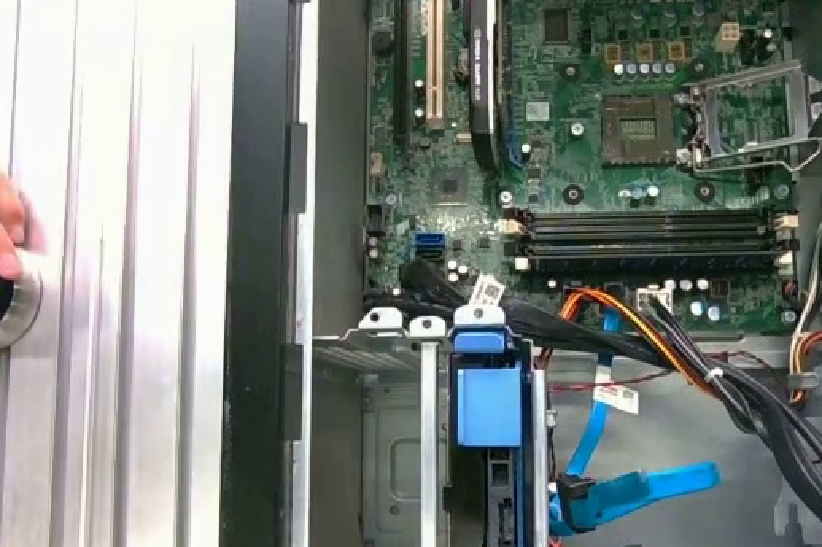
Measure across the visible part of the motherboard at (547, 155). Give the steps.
Real size ~ 23.6 cm
Edges: (369, 155), (789, 155)
Apparent size = 789 - 369 = 420 px
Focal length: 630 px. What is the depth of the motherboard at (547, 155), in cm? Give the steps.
Depth = focal length * real size / apparent size = 630 * 23.6 / 420 = 35.4 cm
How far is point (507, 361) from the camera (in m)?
0.23
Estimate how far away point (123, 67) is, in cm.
40.8
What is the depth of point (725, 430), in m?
0.36
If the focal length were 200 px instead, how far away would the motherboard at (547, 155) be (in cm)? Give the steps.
Depth = focal length * real size / apparent size = 200 * 23.6 / 420 = 11.2 cm
